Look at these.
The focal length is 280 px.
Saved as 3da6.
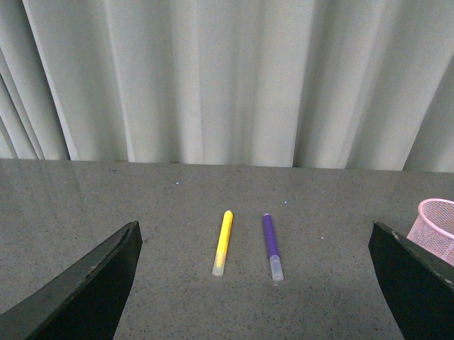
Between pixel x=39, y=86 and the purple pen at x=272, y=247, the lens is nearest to the purple pen at x=272, y=247.
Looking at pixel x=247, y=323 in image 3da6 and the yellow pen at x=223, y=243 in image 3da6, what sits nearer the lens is pixel x=247, y=323 in image 3da6.
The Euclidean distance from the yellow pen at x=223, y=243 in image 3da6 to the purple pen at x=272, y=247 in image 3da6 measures 0.08m.
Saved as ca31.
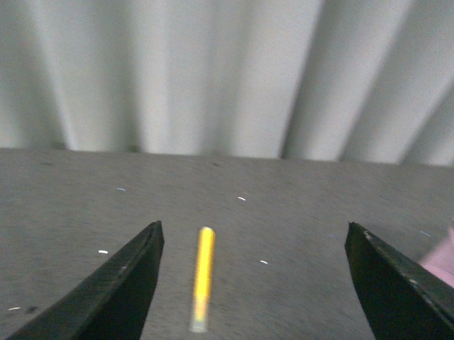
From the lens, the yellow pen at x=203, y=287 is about 0.33m away.
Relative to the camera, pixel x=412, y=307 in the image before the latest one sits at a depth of 0.08m.
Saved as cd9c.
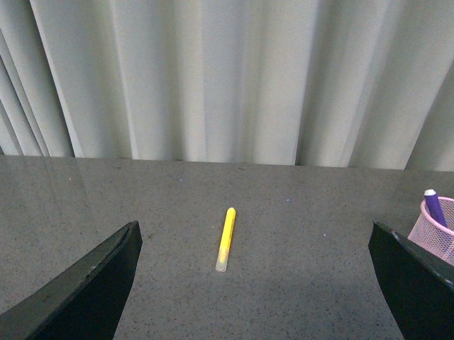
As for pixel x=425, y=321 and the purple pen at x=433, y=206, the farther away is the purple pen at x=433, y=206.
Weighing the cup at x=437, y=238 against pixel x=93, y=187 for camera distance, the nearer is the cup at x=437, y=238.
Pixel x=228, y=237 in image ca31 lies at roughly 0.39m from the camera.
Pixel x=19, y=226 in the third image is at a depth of 0.47m.
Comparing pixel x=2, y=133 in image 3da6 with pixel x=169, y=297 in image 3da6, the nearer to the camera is pixel x=169, y=297 in image 3da6.
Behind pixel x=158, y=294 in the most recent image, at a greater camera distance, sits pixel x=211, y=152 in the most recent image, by 0.30m.
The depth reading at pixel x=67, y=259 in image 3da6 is 0.42m.
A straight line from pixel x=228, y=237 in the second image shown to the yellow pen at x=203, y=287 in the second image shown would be 0.08m long.
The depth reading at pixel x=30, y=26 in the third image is 0.51m.
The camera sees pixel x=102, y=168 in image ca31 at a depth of 0.46m.
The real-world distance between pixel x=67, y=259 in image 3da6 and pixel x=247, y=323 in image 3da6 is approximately 0.28m.
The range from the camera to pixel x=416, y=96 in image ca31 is 0.54m.
